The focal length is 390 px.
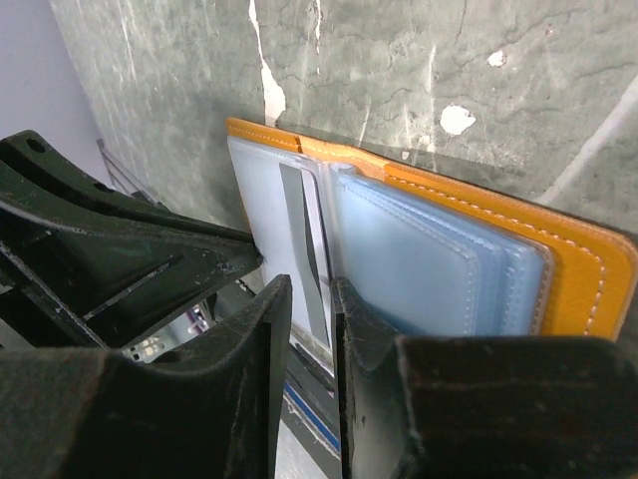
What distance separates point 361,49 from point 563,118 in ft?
0.177

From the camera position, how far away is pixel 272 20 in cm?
12.7

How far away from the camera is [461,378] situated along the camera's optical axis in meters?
0.032

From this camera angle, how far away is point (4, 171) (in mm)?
154

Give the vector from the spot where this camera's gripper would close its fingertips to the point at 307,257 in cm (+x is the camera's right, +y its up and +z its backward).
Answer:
(-0.4, 0.9, -0.3)

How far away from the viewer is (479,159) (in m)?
0.086

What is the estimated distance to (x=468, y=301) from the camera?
0.085 metres

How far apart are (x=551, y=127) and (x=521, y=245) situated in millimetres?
22

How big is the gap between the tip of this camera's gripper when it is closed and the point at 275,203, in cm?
3.5

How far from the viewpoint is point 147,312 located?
191 millimetres

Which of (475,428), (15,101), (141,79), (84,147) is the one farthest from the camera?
(84,147)

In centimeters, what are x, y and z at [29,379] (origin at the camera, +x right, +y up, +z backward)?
(-2.5, -1.2, -3.2)

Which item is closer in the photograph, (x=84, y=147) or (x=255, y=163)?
(x=255, y=163)

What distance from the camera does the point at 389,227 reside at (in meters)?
0.102

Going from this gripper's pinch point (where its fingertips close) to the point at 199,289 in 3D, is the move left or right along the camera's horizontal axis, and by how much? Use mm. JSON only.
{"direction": "left", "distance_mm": 59}

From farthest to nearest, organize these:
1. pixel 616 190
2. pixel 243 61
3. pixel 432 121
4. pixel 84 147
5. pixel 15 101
1. pixel 84 147
2. pixel 15 101
3. pixel 243 61
4. pixel 432 121
5. pixel 616 190

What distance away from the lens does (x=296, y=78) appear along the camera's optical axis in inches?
5.07

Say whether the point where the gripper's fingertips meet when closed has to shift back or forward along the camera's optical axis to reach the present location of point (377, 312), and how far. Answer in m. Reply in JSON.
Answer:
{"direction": "back", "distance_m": 0.026}

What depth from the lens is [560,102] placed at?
0.226 feet

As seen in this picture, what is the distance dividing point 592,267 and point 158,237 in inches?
6.32

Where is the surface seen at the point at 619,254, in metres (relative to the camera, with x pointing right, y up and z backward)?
(0.049, -0.003, -0.065)

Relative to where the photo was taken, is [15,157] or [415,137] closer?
[415,137]

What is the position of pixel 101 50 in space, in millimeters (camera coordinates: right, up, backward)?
(-201, 166, -346)

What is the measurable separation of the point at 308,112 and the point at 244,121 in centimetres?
4.4

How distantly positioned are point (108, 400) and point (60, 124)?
0.643 m

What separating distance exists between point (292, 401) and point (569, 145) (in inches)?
9.38
